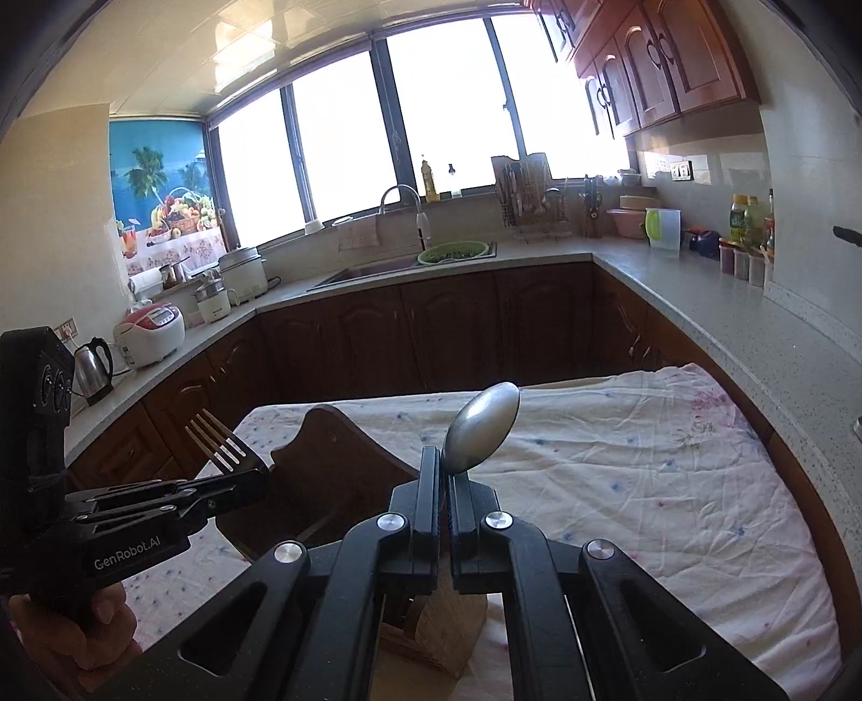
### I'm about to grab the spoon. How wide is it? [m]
0.018

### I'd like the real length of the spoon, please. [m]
0.040

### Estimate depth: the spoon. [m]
0.109

